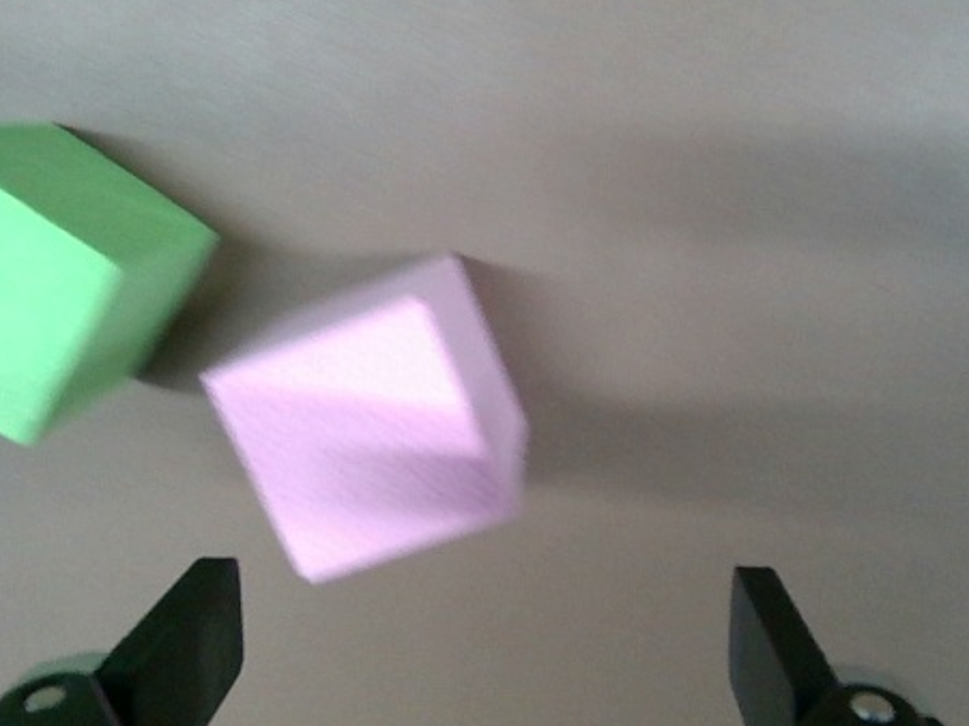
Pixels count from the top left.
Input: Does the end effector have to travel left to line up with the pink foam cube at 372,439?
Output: yes
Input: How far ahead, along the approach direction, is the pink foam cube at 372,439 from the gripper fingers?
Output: The pink foam cube at 372,439: 1.9in.
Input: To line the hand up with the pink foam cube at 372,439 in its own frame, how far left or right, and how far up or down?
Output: It's 1.2in to the left and 0.8in up.
